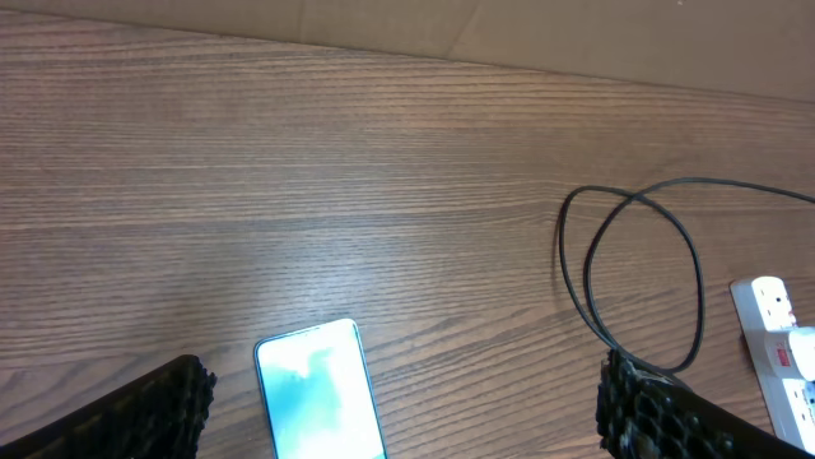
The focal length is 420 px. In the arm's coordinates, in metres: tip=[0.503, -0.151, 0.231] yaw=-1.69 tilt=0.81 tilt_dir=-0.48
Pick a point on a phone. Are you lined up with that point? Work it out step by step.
Phone: at (312, 371)
Spot straight below the gripper: (297, 358)
Gap right in the picture ≈ 0.011 m
Gap up in the picture ≈ -0.009 m
Picture right, in the arm's axes = (cos(yaw), sin(yaw)) = (cos(-1.69), sin(-1.69)) = (-0.119, -0.993)
Picture up, in the arm's axes = (-sin(yaw), cos(yaw)) = (0.993, -0.119)
Move = gap right × picture right + gap up × picture up = 0.011 × (-0.119, -0.993) + (-0.009) × (0.993, -0.119) = (-0.010, -0.010) m
Target = tip + move = (0.503, -0.151) + (-0.010, -0.010) = (0.493, -0.161) m
Length of the move = √((-0.010)² + (-0.010)²) = 0.014 m
Lined up (within 0.02 m)? 0.014 < 0.02, so yes
